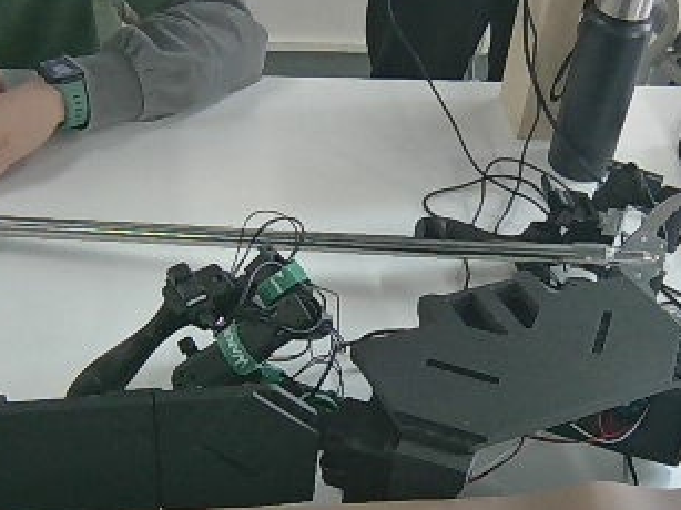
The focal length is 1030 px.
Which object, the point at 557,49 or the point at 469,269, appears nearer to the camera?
the point at 469,269

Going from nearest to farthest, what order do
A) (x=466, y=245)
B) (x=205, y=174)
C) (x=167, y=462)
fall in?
(x=167, y=462) < (x=466, y=245) < (x=205, y=174)

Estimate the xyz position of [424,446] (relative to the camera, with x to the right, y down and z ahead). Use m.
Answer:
(0.055, 0.125, 0.661)

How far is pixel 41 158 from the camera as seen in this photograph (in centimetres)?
108.0

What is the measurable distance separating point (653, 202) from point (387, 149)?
318 millimetres

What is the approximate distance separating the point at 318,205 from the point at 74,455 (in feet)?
1.527

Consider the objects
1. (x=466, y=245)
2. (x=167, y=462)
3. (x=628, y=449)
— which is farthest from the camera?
(x=466, y=245)

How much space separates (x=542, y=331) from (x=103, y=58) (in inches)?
23.38

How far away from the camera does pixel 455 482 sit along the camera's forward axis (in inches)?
25.70

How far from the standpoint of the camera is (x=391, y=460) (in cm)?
66.2

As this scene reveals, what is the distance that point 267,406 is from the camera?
0.652 meters

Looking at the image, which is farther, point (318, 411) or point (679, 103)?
point (679, 103)

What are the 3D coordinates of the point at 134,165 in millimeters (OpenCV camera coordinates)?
(-211, -91, 1083)

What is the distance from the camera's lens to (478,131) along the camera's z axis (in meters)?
1.184

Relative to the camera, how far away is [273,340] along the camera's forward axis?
0.756 metres

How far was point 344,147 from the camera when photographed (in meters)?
1.140

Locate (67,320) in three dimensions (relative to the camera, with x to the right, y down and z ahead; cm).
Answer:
(-23.2, 5.6, 89.3)

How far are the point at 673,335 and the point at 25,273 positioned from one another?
55.7 cm

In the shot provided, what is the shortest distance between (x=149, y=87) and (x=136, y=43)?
0.211 feet

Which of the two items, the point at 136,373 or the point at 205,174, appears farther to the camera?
the point at 205,174

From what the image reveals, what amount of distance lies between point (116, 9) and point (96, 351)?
582mm

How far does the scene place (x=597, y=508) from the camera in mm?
647

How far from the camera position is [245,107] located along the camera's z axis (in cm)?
118.5
